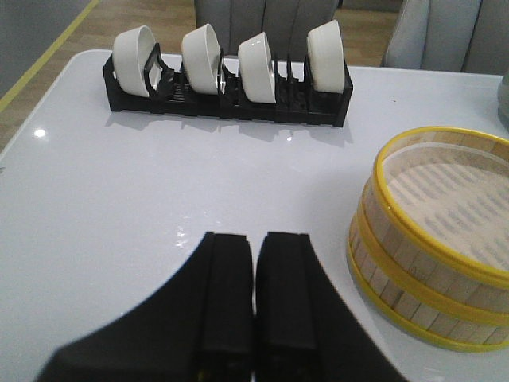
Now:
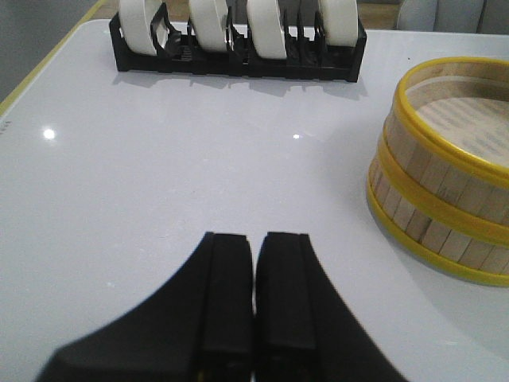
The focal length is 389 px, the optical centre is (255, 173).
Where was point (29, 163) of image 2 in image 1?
[22, 214]
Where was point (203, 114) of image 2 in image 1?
[193, 160]
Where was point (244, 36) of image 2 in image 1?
[235, 75]
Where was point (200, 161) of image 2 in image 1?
[188, 213]
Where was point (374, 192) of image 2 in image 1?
[353, 254]
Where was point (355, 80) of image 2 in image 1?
[341, 125]
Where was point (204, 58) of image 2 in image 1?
[196, 101]
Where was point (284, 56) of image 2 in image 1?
[273, 101]
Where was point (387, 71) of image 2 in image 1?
[372, 114]
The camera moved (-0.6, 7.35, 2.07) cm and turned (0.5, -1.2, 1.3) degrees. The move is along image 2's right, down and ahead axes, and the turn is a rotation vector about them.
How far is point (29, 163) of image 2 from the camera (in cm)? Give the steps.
Match in image 1: (22, 214)
Lens distortion: small
With the camera's turn undone = (22, 214) rotated by (-0.5, 1.2, -1.3) degrees = (34, 222)
Disparity in y = 222 − 163 = 59 px
Pixels from centre = 222 − 173 = 49 px
Depth = (focal length × move down − pixels from centre × move ahead) / disparity = (389 × 7.35 − 49 × 2.07) / 59 = (2859.15 − 101.43) / 59 = 2757.72 / 59 = 46.7 cm
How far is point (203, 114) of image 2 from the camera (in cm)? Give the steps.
Match in image 1: (193, 160)
Lens distortion: small
With the camera's turn undone = (193, 160) rotated by (-0.5, 1.2, -1.3) degrees = (201, 165)
Disparity in y = 165 − 114 = 51 px
Pixels from centre = 165 − 173 = -8 px
Depth = (focal length × move down − pixels from centre × move ahead) / disparity = (389 × 7.35 − (-8) × 2.07) / 51 = (2859.15 − (-16.56)) / 51 = 2875.71 / 51 = 56.4 cm
